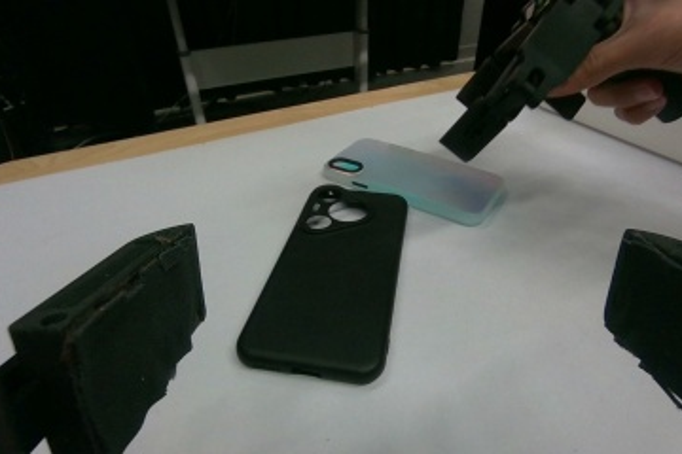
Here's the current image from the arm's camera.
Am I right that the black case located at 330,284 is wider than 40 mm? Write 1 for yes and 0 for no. 1
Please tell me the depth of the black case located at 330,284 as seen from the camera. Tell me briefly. The range from the camera to the black case located at 330,284 is 24.3 cm.
